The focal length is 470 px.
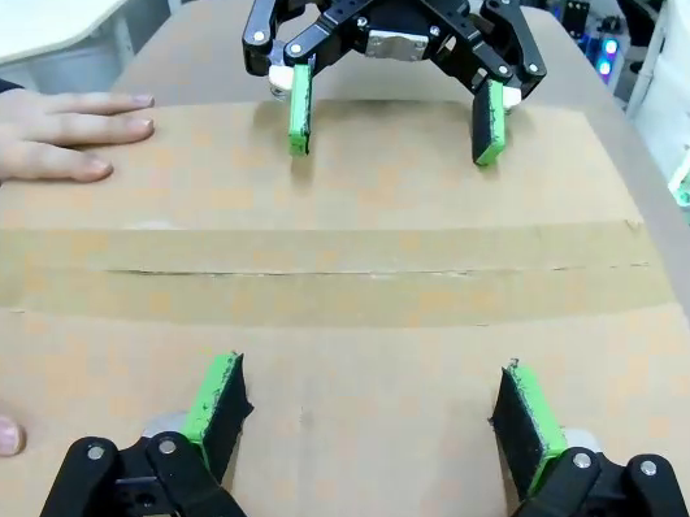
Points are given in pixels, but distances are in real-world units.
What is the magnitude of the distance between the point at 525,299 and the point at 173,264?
0.138 meters

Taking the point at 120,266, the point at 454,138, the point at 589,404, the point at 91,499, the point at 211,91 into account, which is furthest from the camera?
the point at 211,91

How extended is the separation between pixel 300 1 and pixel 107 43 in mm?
896

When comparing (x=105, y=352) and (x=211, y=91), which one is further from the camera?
(x=211, y=91)

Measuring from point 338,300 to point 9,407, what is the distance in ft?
0.430

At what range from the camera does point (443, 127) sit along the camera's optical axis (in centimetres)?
24.7

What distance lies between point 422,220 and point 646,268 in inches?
3.95

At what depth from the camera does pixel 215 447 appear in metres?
0.109

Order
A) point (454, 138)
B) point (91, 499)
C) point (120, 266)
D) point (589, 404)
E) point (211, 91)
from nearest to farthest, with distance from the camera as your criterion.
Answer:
point (91, 499) → point (589, 404) → point (120, 266) → point (454, 138) → point (211, 91)

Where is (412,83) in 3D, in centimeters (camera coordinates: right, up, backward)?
(7.0, 18.0, -46.1)

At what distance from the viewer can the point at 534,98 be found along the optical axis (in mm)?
459

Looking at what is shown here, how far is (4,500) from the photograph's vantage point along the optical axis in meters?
0.113

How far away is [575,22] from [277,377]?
5.273 ft

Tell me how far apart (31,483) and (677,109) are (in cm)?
68.0

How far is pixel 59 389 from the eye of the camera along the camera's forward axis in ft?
0.468

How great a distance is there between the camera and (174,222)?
0.195m

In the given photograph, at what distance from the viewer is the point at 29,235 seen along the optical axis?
0.197 m

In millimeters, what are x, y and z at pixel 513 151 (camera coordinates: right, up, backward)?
(89, 56, -234)

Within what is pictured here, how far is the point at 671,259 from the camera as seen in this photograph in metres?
0.322

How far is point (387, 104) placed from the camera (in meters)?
0.263

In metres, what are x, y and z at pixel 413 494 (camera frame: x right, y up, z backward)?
(0.020, -0.067, -0.122)

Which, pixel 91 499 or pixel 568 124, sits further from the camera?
pixel 568 124

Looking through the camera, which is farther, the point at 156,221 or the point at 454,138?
the point at 454,138
